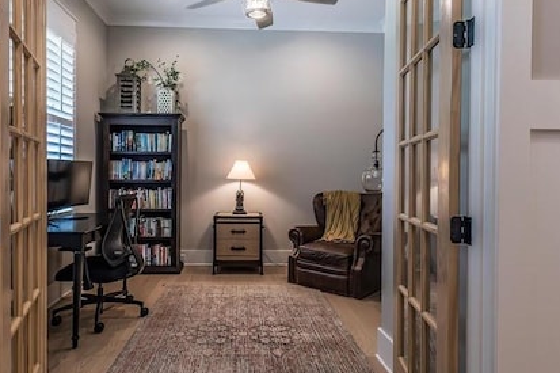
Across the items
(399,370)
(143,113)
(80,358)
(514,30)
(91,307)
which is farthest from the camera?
(143,113)

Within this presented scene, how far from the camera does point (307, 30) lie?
15.5 ft

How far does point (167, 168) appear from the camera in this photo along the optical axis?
4.25 metres

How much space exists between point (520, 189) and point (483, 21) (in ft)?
1.68

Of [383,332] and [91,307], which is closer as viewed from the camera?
[383,332]

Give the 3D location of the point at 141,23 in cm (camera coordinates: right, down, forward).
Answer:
(-164, -192, 442)

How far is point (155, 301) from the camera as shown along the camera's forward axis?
3309 mm

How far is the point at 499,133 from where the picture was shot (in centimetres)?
120

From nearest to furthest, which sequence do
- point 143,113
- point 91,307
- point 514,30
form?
point 514,30 < point 91,307 < point 143,113

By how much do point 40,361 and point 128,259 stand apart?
1167mm

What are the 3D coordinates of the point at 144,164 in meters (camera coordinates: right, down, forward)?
(-1.51, -0.24, 4.21)

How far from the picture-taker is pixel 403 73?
1.88 meters

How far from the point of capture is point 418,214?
65.3 inches

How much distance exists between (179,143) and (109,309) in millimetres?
1908

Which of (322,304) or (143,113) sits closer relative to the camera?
(322,304)

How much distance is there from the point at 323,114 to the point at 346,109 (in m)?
0.29

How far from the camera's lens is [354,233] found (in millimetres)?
4264

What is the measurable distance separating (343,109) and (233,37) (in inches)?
62.5

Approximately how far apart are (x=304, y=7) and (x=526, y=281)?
3.75 metres

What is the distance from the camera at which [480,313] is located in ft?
4.13

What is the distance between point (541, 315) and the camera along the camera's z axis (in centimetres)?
126

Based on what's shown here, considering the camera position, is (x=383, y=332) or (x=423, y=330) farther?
(x=383, y=332)

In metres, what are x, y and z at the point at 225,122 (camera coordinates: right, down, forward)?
(-0.67, -0.77, 4.65)
